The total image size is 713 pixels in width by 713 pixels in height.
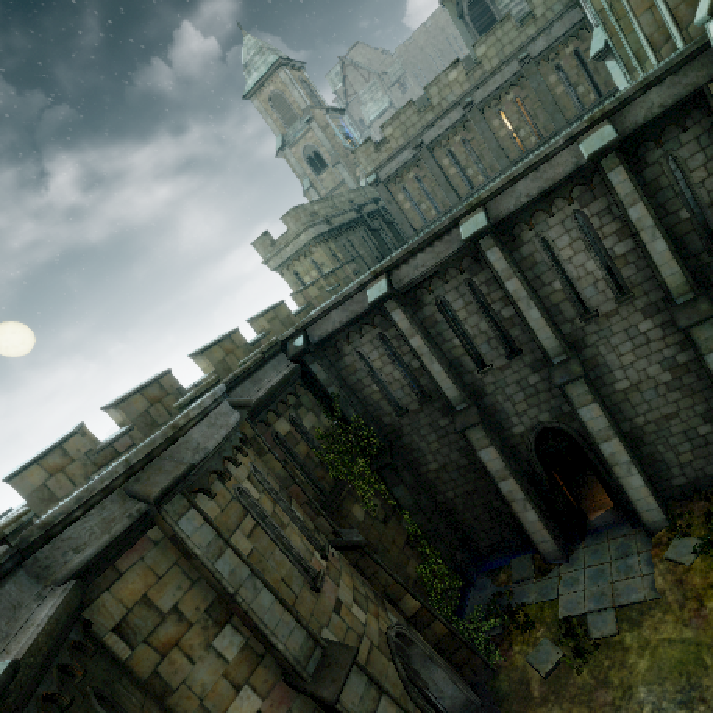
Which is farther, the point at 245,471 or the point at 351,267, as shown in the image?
the point at 351,267

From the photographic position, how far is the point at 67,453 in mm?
14896

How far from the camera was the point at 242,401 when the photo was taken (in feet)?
38.1

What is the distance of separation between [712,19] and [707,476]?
35.3 feet

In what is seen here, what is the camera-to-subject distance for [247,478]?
33.3ft

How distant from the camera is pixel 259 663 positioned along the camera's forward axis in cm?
819

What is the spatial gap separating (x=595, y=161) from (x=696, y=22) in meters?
3.04

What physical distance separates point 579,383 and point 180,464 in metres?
9.78

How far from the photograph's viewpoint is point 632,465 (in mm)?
12664

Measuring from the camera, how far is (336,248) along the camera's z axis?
32399mm

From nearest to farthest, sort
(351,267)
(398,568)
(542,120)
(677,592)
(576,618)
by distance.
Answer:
(677,592), (576,618), (398,568), (542,120), (351,267)

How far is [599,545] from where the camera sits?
14.1 metres

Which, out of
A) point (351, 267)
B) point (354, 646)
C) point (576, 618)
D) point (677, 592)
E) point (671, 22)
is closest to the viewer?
point (354, 646)

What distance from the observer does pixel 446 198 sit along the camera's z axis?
2765 centimetres

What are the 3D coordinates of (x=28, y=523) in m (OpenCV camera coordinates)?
(-4.38, 2.27, 7.16)

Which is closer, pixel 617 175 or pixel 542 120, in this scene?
pixel 617 175

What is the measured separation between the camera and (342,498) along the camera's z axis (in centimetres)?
1509

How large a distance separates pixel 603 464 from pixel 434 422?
5134mm

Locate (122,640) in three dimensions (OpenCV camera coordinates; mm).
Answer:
(-3241, 3986, 7241)

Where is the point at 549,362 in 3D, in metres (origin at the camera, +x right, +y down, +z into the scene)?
(5.24, 0.17, 13.00)

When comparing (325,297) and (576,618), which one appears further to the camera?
(325,297)

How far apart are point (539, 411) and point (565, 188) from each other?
6147mm

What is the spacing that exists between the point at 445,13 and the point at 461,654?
8380 centimetres
